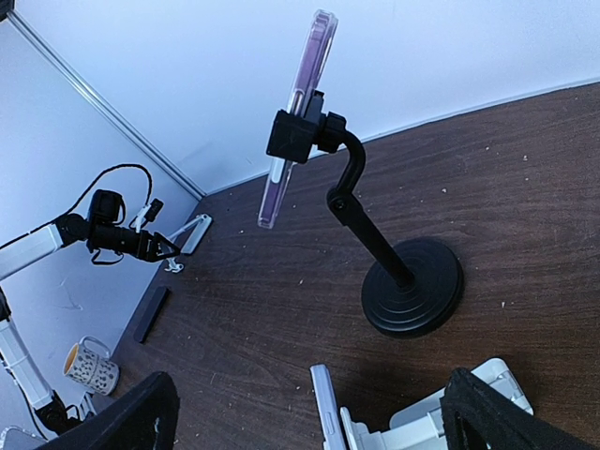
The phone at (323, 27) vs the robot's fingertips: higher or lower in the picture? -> Higher
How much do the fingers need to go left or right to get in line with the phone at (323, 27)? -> Right 8 mm
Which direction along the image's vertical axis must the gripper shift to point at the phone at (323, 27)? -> Up
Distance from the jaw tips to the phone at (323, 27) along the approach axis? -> 112 mm
